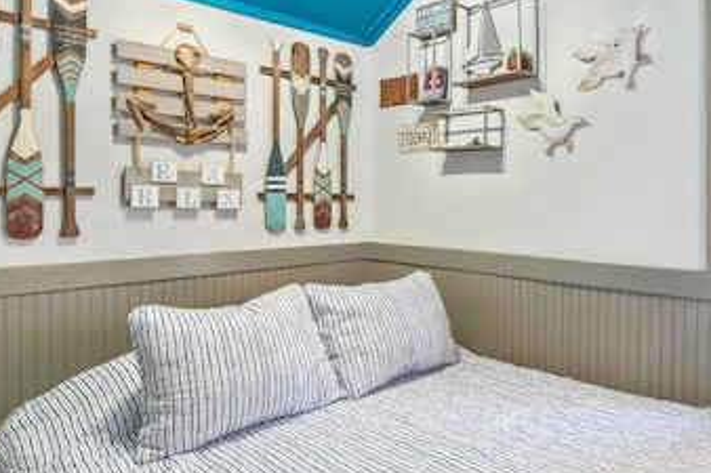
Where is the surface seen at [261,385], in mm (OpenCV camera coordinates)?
(-264, 461, 1935)

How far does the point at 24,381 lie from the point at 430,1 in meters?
2.28

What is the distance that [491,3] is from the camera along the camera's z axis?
2499 millimetres

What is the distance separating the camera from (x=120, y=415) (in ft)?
6.39

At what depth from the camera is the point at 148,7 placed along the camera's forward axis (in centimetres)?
248

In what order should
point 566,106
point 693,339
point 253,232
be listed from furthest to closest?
point 253,232
point 566,106
point 693,339

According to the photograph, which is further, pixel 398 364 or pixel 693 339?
pixel 398 364

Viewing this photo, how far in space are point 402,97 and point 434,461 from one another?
1862 millimetres

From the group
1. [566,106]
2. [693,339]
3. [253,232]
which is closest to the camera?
[693,339]

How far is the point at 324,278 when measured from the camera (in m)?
3.01

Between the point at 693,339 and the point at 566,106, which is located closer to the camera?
the point at 693,339

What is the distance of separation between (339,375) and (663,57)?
167 cm

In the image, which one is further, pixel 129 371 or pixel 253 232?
pixel 253 232

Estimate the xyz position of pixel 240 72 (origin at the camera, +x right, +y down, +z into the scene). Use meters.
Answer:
(-0.47, -0.73, 2.67)

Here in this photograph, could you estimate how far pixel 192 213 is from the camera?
8.66ft

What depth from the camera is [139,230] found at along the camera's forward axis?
2.53 metres

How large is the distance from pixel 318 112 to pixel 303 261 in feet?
2.43

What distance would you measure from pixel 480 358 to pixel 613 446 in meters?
0.94

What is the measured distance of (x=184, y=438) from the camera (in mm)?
1798

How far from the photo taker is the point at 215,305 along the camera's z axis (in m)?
2.69

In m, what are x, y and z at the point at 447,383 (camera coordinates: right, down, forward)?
(0.37, 0.57, 2.26)

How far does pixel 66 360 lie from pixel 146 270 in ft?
1.33

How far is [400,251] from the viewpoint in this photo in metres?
3.02
